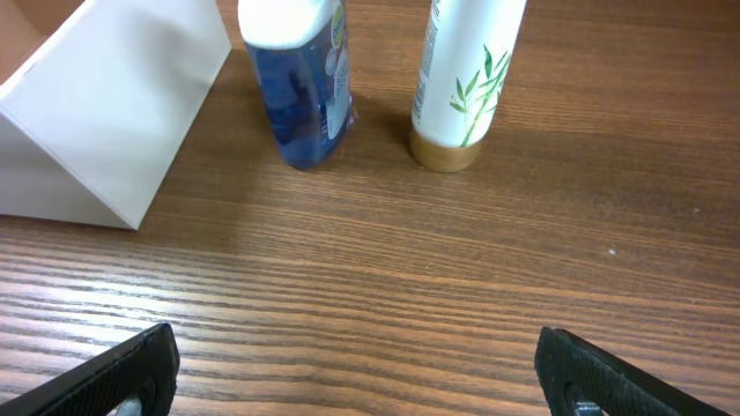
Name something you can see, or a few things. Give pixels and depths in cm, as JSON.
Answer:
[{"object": "blue bottle", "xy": [303, 80], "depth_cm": 19.0}, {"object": "white tube", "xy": [463, 75], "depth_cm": 18.7}]

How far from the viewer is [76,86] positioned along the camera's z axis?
0.561ft

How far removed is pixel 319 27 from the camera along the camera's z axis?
177 millimetres

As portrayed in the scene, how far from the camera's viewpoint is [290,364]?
18.9 cm

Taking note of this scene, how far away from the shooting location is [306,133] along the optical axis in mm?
223

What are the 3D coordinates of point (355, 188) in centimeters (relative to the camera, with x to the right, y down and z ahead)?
(-0.7, -1.1, 24.5)

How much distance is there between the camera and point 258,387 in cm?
18.4

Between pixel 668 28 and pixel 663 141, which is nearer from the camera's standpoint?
pixel 663 141

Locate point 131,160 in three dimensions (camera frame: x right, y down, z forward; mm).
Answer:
(-136, -27, 215)

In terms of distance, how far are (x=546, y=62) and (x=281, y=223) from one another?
252 mm

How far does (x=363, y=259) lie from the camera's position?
8.59 inches

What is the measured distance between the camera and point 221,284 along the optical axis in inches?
8.33

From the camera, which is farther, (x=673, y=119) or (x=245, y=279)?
(x=673, y=119)

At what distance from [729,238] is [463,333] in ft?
0.568

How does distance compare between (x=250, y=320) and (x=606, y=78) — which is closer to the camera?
(x=250, y=320)

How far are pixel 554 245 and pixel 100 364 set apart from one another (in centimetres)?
22.1

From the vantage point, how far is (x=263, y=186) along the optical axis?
0.247m

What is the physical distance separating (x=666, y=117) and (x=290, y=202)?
28.0 centimetres
